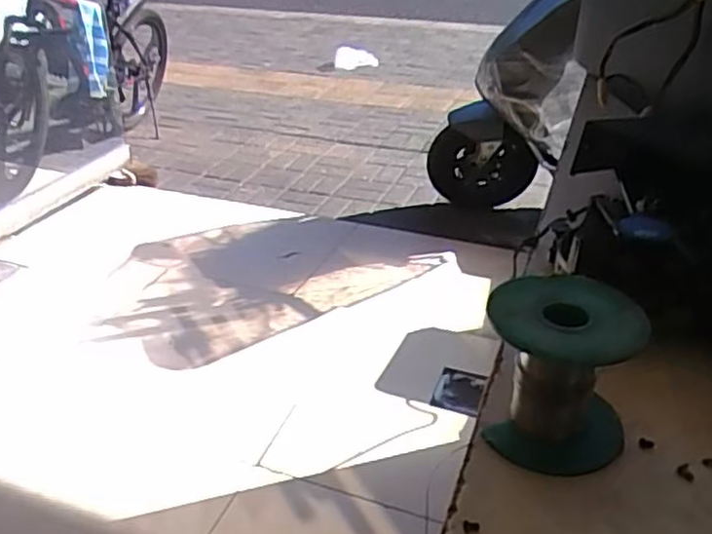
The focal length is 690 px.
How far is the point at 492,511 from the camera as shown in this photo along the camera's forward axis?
29.6cm

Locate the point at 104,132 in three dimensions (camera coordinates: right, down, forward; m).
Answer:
(-0.860, -0.462, 2.319)

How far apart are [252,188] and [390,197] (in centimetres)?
45.7

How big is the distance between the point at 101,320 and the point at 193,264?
1.031ft

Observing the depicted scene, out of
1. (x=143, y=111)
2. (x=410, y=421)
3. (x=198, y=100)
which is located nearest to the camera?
(x=410, y=421)

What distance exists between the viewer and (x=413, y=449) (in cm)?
134.9

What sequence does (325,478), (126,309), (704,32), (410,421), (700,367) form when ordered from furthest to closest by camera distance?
1. (126,309)
2. (410,421)
3. (325,478)
4. (704,32)
5. (700,367)

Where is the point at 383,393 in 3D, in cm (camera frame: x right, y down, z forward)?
(5.7, 26.7, 145.8)

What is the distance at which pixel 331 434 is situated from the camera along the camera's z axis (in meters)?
1.465

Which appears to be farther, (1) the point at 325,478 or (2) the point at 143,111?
(2) the point at 143,111

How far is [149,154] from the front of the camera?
7.796ft

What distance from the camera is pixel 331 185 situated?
228.9cm

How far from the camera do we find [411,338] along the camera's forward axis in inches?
62.03

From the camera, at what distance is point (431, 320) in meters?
1.688

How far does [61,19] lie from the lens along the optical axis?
5.785ft

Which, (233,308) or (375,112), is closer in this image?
(233,308)

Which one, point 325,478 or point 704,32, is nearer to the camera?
point 704,32

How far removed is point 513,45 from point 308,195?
805mm

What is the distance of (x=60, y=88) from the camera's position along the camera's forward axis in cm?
229.8

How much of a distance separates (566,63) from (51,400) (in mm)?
1405

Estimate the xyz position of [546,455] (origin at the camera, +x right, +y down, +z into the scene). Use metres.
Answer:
(0.088, 0.087, 0.319)

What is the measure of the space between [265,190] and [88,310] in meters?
0.835
